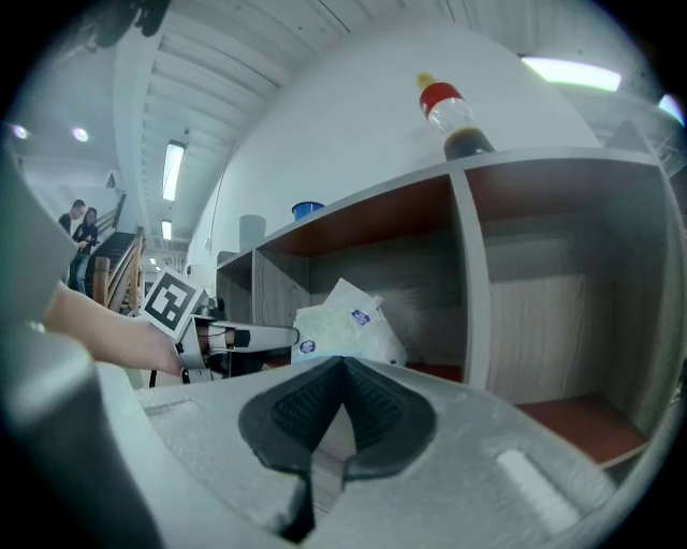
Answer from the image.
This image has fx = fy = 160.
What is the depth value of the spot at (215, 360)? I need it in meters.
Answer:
That's 0.160 m.
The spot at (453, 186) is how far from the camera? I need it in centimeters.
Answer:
9.9 cm from the camera.
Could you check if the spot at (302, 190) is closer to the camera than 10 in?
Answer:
no
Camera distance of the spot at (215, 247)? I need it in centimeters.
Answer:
The camera is 103.1 cm from the spot at (215, 247).
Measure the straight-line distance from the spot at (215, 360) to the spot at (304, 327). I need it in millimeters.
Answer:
That's roughly 129 mm.
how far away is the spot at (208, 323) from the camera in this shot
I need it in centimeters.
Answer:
Close to 15.7 cm.
